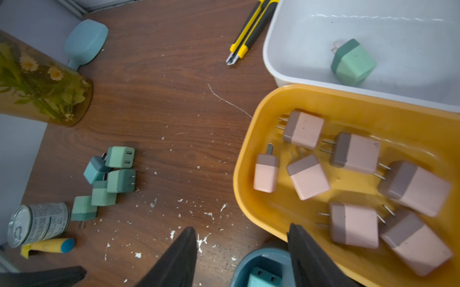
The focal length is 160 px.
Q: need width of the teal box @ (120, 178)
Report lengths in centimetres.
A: roughly 5.5 centimetres
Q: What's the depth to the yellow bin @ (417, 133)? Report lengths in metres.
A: The camera is 0.178 metres from the yellow bin @ (417, 133).
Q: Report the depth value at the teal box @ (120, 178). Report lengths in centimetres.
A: The depth is 32.6 centimetres.
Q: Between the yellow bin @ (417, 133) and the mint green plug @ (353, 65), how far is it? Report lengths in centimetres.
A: Just about 10.1 centimetres.
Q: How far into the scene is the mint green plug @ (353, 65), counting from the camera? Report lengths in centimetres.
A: Maybe 20.6 centimetres.
